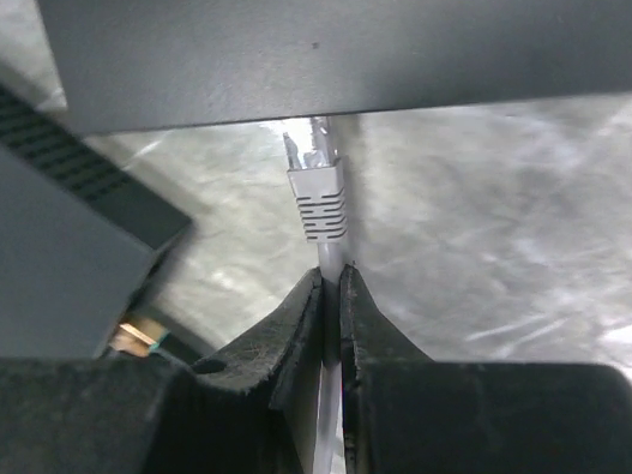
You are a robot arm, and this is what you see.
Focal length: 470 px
**How do pixel <174, 197> and pixel <475, 30> compare, which is closer to the camera?**
Pixel <475, 30>.

**What's the depth of pixel <97, 13> in this frame, in inches?**
4.4 inches.

**Is it pixel <438, 252> or pixel <365, 303> that's closer to the camera?**
Pixel <365, 303>.

**How far is pixel <475, 30> from pixel <43, 222>, in inches?**
5.0 inches.

**How far back from the lens is pixel <151, 167>, in inches?**
6.0 inches.

**Determine the distance from pixel <365, 303> to pixel <174, 197>. (Unit: inches)**
3.0 inches.

